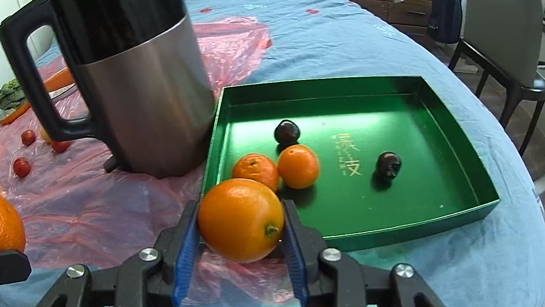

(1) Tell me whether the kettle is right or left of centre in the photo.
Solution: left
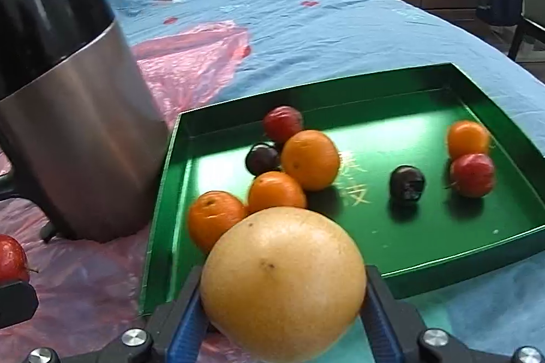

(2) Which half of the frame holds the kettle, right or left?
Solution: left
